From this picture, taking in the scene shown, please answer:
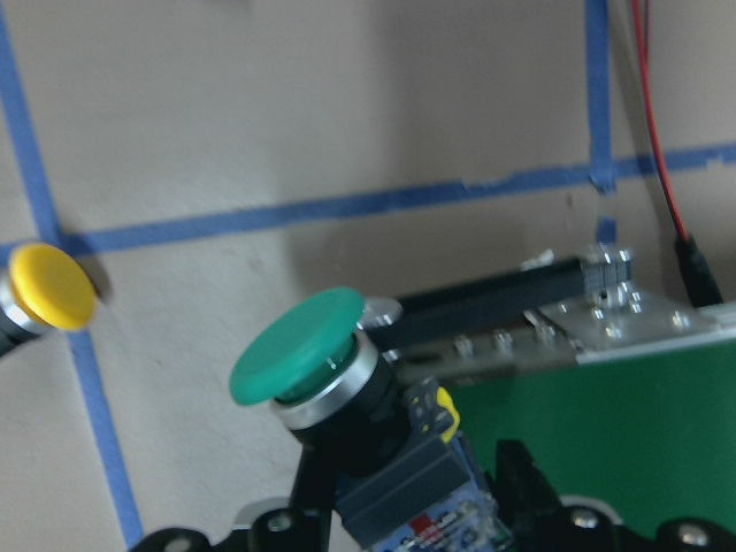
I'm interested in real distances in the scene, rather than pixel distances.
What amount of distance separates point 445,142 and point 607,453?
0.137 meters

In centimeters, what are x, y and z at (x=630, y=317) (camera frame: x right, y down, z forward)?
(9.8, 1.5, 20.1)

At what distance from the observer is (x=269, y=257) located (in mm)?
233

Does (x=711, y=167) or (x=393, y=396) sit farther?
(x=711, y=167)

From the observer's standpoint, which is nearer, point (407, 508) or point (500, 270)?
point (407, 508)

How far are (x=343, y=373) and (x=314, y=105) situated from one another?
13.3 cm

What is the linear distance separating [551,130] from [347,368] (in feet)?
0.516

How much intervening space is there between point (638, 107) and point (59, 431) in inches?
11.70

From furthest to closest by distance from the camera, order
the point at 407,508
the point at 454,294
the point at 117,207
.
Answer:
the point at 117,207, the point at 454,294, the point at 407,508

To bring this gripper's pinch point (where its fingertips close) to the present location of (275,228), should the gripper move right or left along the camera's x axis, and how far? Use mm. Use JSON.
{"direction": "left", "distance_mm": 54}

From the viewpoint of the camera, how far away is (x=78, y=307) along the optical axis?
21.3cm

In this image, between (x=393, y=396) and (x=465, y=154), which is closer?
(x=393, y=396)

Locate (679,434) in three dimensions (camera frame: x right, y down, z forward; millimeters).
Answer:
(109, 55, 188)

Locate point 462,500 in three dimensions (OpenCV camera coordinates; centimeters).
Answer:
(2.3, 5.5, 13.1)

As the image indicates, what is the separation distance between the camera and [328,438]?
0.426 ft

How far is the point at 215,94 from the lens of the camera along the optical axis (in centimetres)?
21.6

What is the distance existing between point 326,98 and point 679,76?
0.153m

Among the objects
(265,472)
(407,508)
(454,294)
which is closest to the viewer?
(407,508)

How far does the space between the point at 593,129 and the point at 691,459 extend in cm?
13.7

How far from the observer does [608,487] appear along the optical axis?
0.190 metres

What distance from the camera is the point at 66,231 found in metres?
0.224

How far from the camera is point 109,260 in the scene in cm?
22.8

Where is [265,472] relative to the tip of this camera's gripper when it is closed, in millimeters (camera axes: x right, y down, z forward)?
(-64, 36, 97)

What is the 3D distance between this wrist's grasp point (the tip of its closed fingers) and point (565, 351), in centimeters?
6.5

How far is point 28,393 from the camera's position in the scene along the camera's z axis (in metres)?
0.239

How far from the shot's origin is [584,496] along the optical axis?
0.623 feet

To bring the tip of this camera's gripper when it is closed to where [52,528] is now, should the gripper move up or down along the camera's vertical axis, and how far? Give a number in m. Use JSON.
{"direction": "down", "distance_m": 0.063}
